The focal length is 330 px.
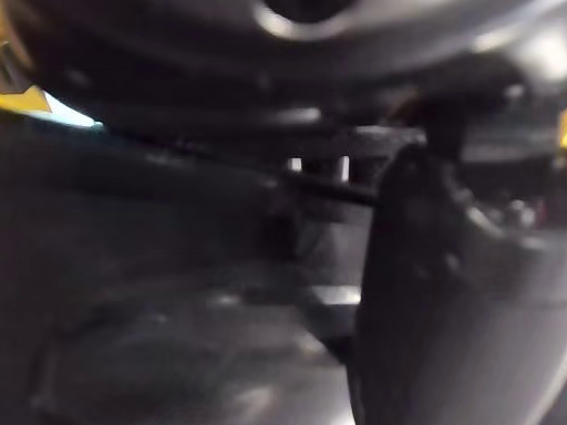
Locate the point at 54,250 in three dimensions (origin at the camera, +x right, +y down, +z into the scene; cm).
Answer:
(-5.1, 0.9, 7.5)

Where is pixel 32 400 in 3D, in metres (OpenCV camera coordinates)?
(-0.058, 0.043, 0.075)

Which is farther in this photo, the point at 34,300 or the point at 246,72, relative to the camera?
the point at 34,300

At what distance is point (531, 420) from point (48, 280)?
10.7 cm

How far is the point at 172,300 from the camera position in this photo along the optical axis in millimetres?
81

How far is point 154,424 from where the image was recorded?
0.081m

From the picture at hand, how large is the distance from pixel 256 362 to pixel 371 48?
75 millimetres

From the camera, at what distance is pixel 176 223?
3.08 inches

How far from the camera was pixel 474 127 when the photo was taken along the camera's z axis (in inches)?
2.05

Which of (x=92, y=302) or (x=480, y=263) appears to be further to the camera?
(x=92, y=302)

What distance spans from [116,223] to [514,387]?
87 millimetres

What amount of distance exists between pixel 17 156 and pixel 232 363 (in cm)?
6.7

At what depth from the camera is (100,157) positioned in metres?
0.073

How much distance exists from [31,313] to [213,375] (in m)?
0.044

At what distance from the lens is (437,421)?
0.064m

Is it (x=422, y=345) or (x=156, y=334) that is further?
(x=156, y=334)

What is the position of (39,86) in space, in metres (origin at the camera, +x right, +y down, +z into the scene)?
(-0.044, -0.023, 0.063)

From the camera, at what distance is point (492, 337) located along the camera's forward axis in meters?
0.054

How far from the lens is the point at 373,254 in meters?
0.068

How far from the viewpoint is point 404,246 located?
0.195ft

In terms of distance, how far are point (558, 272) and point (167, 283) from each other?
3.01 inches
